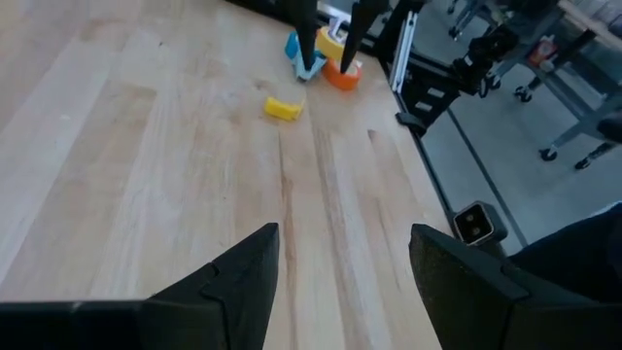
Query: Need depth of the point at (69, 85) from the camera. Spell it out.
Result: thirty centimetres
Query: Need depth of the point at (496, 180) from the camera. Spell it out.
Result: two hundred thirty-eight centimetres
Query: the point at (479, 23) vs the point at (429, 176), which is further away
Result: the point at (479, 23)
